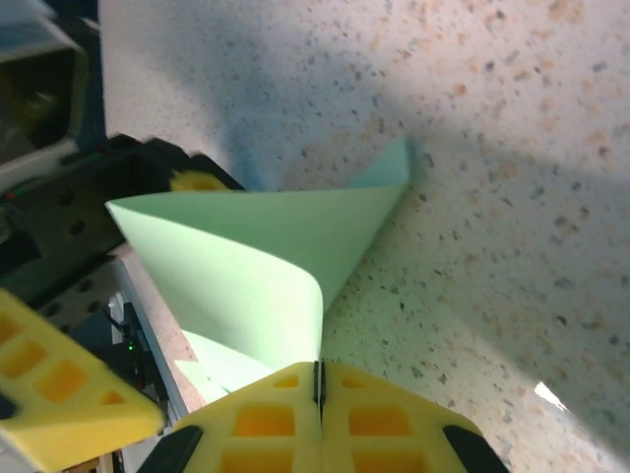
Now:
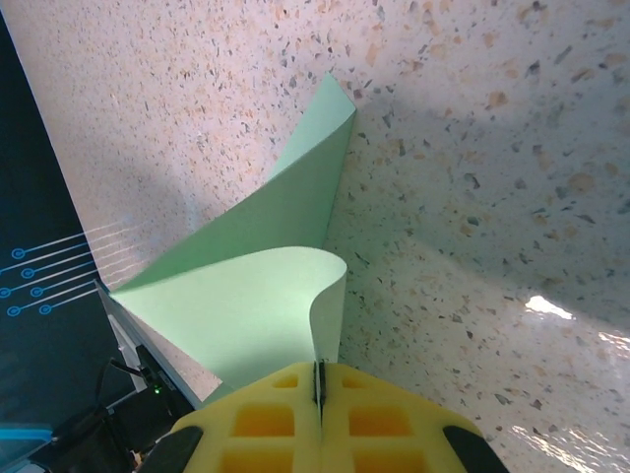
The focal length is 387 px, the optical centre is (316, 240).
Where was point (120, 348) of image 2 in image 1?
[110, 304]
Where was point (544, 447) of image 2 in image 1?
hidden
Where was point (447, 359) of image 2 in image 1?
[380, 329]
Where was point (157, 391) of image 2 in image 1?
[130, 348]
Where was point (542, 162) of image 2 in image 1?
[483, 148]
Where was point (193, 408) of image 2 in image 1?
[160, 376]
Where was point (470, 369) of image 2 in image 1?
[396, 340]
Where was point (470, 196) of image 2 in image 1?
[424, 174]
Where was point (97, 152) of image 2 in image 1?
[141, 108]
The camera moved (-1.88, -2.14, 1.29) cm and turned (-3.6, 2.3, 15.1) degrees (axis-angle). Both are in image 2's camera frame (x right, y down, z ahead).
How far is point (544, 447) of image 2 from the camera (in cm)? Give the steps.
In image 1: hidden, so can't triangulate
Estimated depth ≈ 10.7 cm
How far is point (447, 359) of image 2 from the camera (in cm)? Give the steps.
In image 1: (380, 329)
Lens distortion: small
With the camera's turn undone = (380, 329) rotated by (3.6, -2.3, -15.1) degrees = (381, 286)
Shift in y = 286 − 359 = -73 px
Pixels from centre = 286 − 240 = 46 px
Depth = (focal length × move down − pixels from centre × move ahead) ÷ shift = (387 × (-2.14) − 46 × 1.29) ÷ (-73) = (-828.18 − 59.34) ÷ (-73) = -887.52 ÷ (-73) = 12.2 cm
